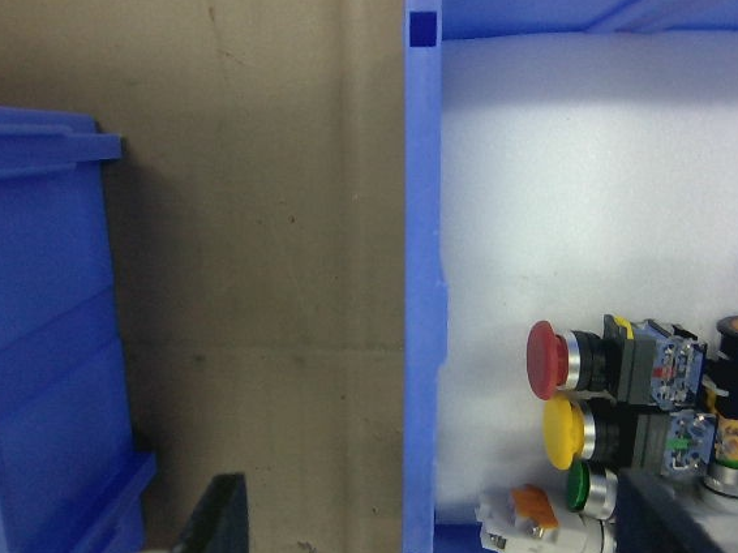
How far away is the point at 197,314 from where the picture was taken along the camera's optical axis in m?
0.35

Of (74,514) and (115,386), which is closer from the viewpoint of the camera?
(74,514)

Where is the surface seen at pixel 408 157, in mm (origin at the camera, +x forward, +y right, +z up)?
(194, 13, 39)

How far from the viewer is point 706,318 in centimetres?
30.5

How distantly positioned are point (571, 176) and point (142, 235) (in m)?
0.23

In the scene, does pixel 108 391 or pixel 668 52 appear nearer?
pixel 668 52

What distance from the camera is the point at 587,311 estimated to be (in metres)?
0.31

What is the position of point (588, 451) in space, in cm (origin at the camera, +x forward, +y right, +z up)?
(29.0, 10.6, -8.5)

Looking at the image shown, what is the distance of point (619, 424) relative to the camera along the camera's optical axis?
29.2 cm

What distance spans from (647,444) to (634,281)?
80mm

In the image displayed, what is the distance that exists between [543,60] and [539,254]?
95 millimetres

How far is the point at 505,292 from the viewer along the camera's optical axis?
31.2cm

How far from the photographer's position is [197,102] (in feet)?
1.06

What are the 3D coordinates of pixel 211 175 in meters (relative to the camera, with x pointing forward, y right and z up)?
(0.333, -0.086, 0.056)

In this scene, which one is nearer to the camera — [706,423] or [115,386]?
[706,423]

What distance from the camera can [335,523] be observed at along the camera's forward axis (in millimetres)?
378

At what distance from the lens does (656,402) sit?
28.4cm

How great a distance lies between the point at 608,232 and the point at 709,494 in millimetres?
142

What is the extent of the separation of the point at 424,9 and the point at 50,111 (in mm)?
210

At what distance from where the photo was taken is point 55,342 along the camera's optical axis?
0.29 m

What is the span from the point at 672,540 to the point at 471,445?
0.728 ft
